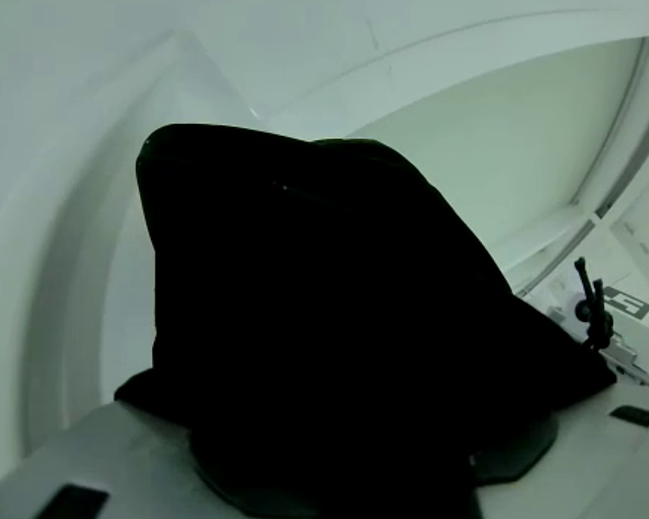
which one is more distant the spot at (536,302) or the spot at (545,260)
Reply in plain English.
The spot at (536,302) is farther.
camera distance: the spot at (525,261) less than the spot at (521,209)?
no
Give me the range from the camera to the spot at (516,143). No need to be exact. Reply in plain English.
That's 60 cm.
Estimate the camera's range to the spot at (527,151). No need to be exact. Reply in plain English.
About 65 cm from the camera.
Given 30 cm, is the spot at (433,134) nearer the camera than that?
no
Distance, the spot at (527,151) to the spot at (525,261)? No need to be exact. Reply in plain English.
It comes to 210 cm.
